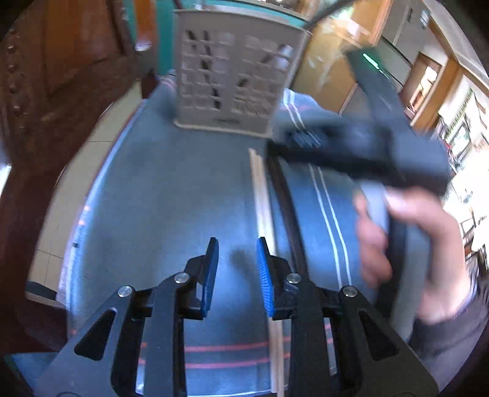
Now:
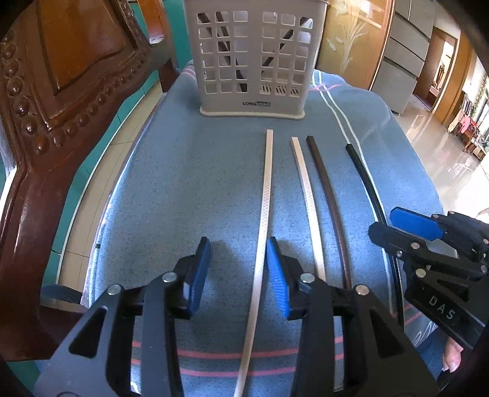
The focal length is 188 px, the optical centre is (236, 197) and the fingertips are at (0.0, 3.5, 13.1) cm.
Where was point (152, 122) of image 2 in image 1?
[131, 129]
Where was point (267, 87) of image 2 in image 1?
[239, 106]
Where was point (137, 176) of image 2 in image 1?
[114, 181]
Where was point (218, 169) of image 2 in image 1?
[192, 178]
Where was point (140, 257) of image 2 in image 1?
[117, 257]
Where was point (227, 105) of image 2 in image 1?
[200, 120]
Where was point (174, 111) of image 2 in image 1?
[151, 119]
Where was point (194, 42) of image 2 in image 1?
[178, 57]
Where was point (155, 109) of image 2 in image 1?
[135, 116]
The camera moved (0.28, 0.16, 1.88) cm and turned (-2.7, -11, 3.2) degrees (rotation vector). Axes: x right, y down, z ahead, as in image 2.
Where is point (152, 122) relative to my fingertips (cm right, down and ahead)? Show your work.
Same point in image 1: (131, 129)
Lens distortion: too large to triangulate
Estimated depth ≈ 17.2 cm
Right of the camera ≈ -8.8 cm
Down from the camera ≈ -7.8 cm
From the fingertips = (right, down, depth) - fingertips = (-8.8, -7.8, 17.2) - (0.0, 3.5, 13.1) = (-8.8, -11.3, 4.1) cm
Between the fingers? no
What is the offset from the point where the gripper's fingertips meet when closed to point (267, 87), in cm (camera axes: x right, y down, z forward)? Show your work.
Same point in image 1: (239, 106)
Lens distortion: too large to triangulate
Estimated depth ≈ 18.4 cm
Right of the camera ≈ 3.5 cm
Down from the camera ≈ -12.3 cm
From the fingertips = (right, down, depth) - fingertips = (3.5, -12.3, 18.4) - (0.0, 3.5, 13.1) = (3.5, -15.8, 5.3) cm
Between the fingers? no
